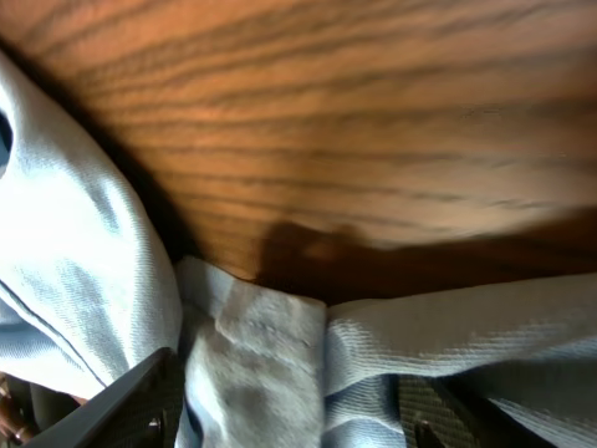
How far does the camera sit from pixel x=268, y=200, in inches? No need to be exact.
4in

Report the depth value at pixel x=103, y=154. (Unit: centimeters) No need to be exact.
12cm

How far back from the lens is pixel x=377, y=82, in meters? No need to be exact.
0.07m

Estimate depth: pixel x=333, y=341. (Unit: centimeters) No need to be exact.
10cm

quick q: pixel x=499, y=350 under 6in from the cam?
yes

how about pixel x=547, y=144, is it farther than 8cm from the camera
no

